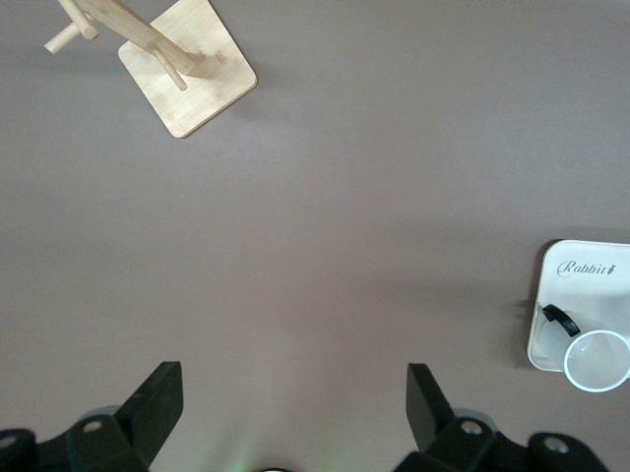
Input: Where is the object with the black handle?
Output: On the white tray
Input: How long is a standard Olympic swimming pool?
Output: A standard Olympic swimming pool is 50 metres long.
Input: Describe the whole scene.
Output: A mostly empty grey surface has a light wooden stand with pegs at the top left. At the right edge, a white cup with a black handle rests on a white tray with lettering on it. Two black gripper fingers reach in from the bottom.
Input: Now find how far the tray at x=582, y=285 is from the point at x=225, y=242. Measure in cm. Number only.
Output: 58
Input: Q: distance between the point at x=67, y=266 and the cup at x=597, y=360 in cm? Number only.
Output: 90
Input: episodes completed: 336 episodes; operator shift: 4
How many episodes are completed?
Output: 336 episodes have been completed.
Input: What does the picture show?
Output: A gripper's view of a plain grey surface with a wooden peg stand and a white cup on a white tray.
